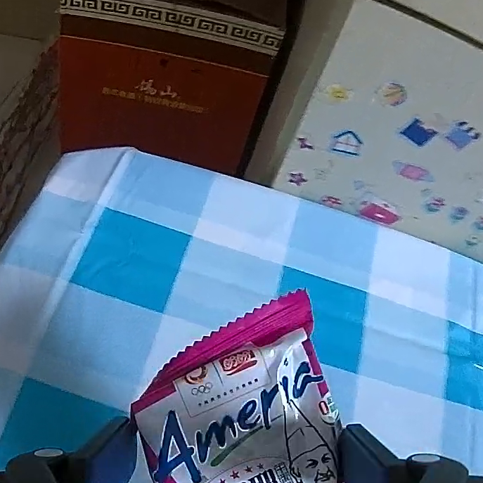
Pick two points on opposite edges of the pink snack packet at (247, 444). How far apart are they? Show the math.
Real size ≈ 5.5 cm
Edge pixels: (149, 471), (341, 420)
Apparent size = √((341 - 149)² + (471 - 420)²) = 199 px
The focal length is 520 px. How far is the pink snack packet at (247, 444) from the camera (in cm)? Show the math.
Depth = focal length · real size / apparent size = 520 · 5.5 / 199 = 14.4 cm
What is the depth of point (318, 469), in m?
0.14
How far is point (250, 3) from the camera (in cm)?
40.7
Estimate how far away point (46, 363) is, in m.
0.24
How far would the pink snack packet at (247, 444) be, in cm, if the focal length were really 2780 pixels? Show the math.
Depth = focal length · real size / apparent size = 2780 · 5.5 / 199 = 76.8 cm
